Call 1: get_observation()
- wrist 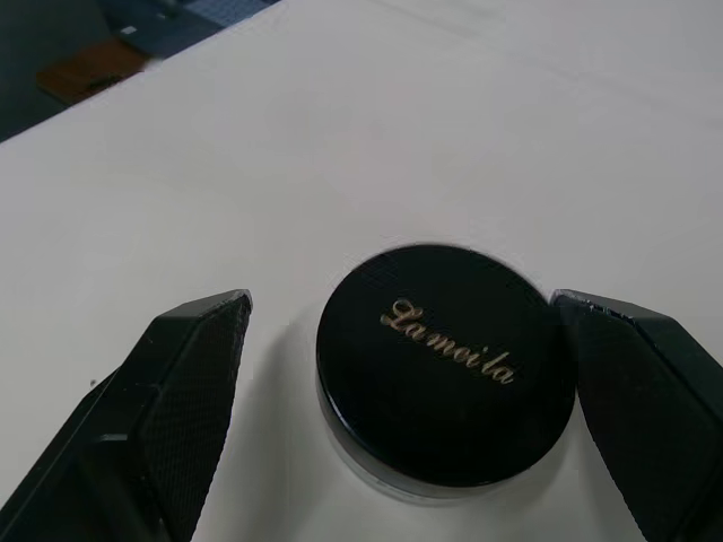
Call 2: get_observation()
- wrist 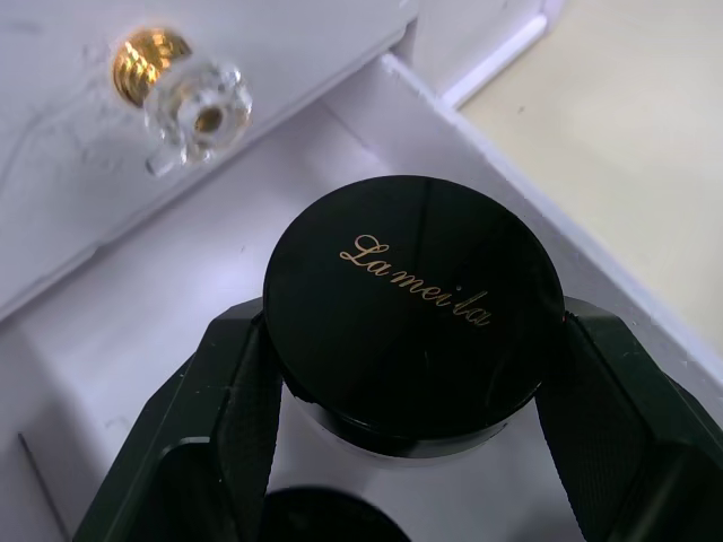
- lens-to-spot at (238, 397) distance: 6.5 centimeters
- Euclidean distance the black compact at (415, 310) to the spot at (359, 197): 2.6 centimeters
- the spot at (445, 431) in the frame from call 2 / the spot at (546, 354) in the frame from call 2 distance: 2.1 centimeters
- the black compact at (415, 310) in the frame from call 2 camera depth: 7.5 centimeters
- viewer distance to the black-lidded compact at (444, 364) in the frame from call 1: 8.3 centimeters
